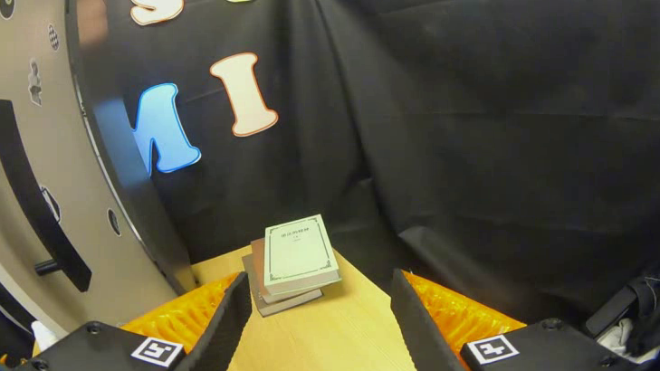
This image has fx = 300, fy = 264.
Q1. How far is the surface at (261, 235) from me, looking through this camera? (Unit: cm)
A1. 102.9 centimetres.

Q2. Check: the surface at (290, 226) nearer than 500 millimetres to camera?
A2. No.

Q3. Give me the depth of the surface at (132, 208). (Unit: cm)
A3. 38.0 centimetres.

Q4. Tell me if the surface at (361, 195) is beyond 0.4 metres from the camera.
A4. Yes.

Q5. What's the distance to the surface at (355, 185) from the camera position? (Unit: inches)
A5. 41.4 inches.

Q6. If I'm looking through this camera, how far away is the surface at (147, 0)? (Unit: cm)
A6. 62.8 centimetres.

